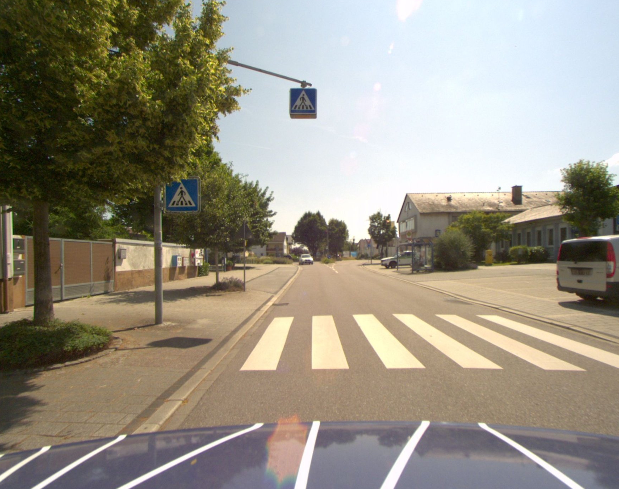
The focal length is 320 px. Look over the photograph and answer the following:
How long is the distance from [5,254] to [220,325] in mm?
5327

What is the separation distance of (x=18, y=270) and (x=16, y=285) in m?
0.39

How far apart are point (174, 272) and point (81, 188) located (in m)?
13.3

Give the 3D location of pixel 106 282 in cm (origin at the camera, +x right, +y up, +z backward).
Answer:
(-724, -139, -1168)

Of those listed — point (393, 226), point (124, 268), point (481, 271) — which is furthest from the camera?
point (393, 226)

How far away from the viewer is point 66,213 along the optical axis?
5064 mm

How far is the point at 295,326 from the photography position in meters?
7.85

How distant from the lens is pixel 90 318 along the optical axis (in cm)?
812

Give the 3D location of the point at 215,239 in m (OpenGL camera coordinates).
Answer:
(-3.54, 0.16, -12.37)

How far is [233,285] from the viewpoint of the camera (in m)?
14.1

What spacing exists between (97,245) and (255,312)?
274 inches

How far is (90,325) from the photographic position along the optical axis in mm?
7506

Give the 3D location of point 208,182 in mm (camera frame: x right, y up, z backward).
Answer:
(-3927, 2366, -12836)

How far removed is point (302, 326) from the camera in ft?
25.4

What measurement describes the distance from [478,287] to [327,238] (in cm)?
5547

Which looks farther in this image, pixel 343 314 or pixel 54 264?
pixel 54 264

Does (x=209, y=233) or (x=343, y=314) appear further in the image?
(x=209, y=233)

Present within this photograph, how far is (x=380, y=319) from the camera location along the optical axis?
8.05 m

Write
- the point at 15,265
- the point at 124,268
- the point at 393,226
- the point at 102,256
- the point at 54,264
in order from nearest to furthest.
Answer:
the point at 15,265
the point at 54,264
the point at 102,256
the point at 124,268
the point at 393,226

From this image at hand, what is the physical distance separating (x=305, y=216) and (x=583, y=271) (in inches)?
2486

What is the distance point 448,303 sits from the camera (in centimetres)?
1082

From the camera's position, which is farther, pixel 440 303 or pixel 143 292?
pixel 143 292

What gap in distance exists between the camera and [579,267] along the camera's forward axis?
8506 mm
